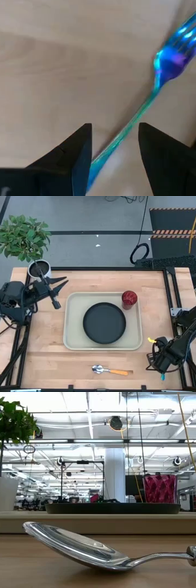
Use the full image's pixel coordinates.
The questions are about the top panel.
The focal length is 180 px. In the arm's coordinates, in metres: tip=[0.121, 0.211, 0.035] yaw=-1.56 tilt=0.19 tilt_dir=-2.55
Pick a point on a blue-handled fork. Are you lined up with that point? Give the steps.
Blue-handled fork: at (173, 58)
Where the gripper would land: (105, 97)
Offset right in the image ~ 0.047 m
Offset up in the image ~ 0.031 m
Image right, in the arm's axes = (cos(yaw), sin(yaw)) = (cos(-1.56), sin(-1.56)) = (0.011, -1.000)
Image up, in the arm's axes = (-sin(yaw), cos(yaw)) = (1.000, 0.011)
Move = offset right * image right + offset up * image up = 0.047 * (0.011, -1.000) + 0.031 * (1.000, 0.011) = (0.032, -0.047) m
Target = tip + move = (0.121, 0.211) + (0.032, -0.047) = (0.153, 0.164) m
Distance to move = sqrt(0.032**2 + (-0.047)**2) = 0.057 m
Lined up (within 0.02 m)? 0.057 >= 0.02, so no
